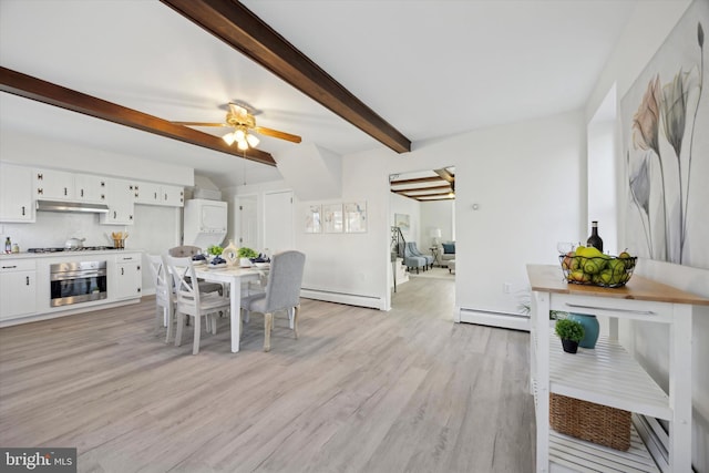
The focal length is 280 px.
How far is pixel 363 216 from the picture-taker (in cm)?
471

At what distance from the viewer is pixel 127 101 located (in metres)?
2.91

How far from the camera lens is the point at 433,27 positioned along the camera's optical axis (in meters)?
1.86

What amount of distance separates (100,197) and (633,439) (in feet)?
22.4

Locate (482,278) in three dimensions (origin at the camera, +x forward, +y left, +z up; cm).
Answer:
(373, -171, -56)

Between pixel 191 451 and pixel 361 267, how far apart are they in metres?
3.46

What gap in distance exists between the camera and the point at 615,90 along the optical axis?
6.89 ft

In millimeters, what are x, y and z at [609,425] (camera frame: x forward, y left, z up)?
(1337, -1221, -906)

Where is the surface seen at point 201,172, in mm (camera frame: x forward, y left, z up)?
(6219, 3413, 1429)

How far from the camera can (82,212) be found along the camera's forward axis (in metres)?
4.67

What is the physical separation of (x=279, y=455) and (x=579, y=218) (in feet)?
12.0

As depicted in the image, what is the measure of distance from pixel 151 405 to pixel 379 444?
5.25 feet

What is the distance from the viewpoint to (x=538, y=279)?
137 cm

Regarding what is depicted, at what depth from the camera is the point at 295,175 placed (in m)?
5.09

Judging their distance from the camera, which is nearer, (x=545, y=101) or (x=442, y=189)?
(x=545, y=101)

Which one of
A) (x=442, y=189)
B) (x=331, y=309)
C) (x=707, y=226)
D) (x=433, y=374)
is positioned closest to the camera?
(x=707, y=226)

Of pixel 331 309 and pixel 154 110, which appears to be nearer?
pixel 154 110

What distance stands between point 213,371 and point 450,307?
140 inches

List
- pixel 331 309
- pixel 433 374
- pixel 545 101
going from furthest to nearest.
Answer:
pixel 331 309, pixel 545 101, pixel 433 374

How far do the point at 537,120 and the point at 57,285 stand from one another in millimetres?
6937

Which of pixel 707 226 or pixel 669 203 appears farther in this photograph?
pixel 669 203

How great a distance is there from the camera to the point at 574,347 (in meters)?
1.52

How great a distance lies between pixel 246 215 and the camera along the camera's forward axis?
6.95 meters
